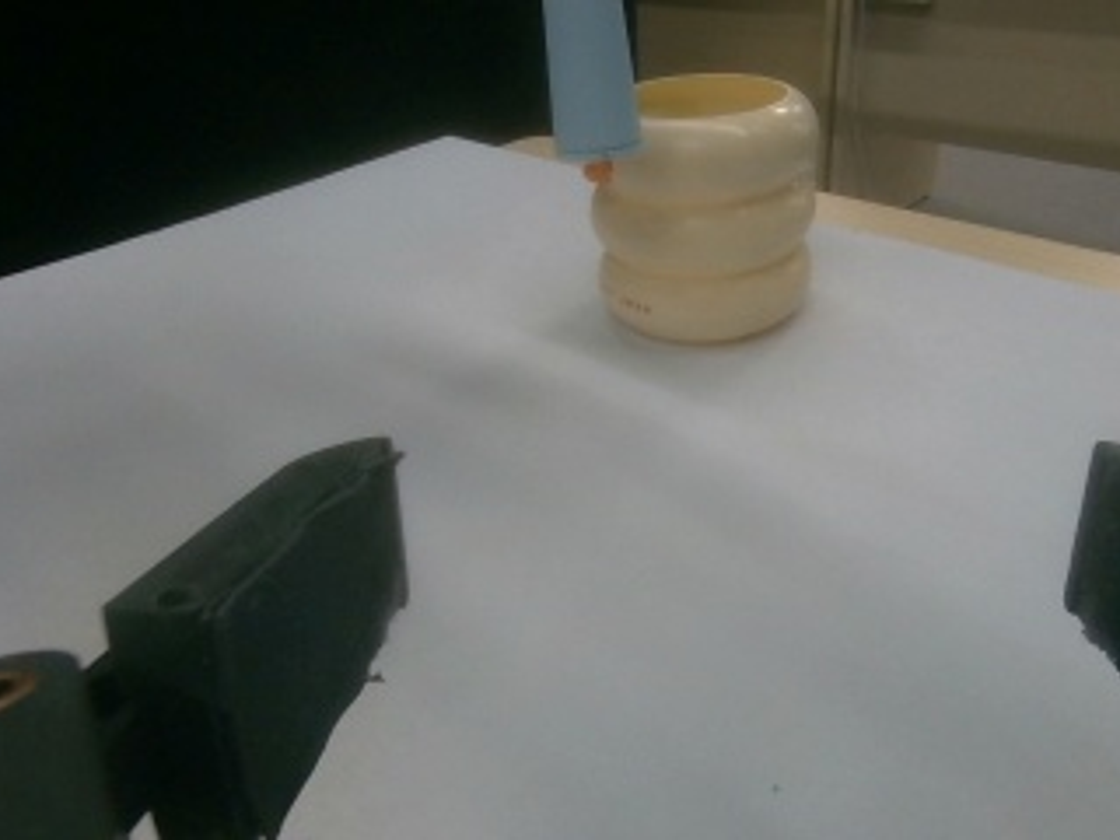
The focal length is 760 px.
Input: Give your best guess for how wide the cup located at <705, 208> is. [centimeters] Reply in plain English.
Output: The cup located at <705, 208> has a width of 9.7 centimeters.
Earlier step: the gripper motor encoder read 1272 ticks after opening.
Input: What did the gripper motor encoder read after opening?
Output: 1272 ticks
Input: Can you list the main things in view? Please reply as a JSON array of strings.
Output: ["ringed cup-like container", "blue cylindrical object", "table with a pale covering", "dark gripper fingers"]
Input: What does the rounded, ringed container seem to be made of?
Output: It seems to be made of glossy glazed ceramic.
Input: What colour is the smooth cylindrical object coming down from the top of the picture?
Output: Light blue
